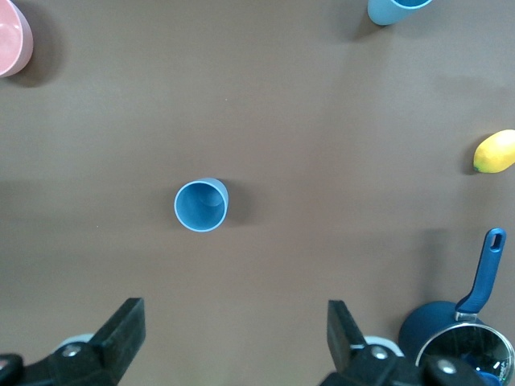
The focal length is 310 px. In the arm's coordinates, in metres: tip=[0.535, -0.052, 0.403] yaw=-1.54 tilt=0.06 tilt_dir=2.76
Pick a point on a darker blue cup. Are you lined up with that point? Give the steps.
Darker blue cup: at (201, 206)
Where the gripper would land: (256, 189)
Error right in the picture ≈ -0.098 m
Error up in the picture ≈ -0.027 m
Picture right, in the arm's axes = (cos(yaw), sin(yaw)) = (cos(-1.54), sin(-1.54)) = (0.031, -1.000)
Picture up, in the arm's axes = (-sin(yaw), cos(yaw)) = (1.000, 0.031)
Move = error right × picture right + error up × picture up = -0.098 × (0.031, -1.000) + (-0.027) × (1.000, 0.031) = (-0.030, 0.097) m
Target = tip + move = (0.535, -0.052) + (-0.030, 0.097) = (0.505, 0.045) m
Distance to move = √((-0.030)² + 0.097²) = 0.102 m
Lined up (within 0.02 m)? 0.102 ≥ 0.02, so no
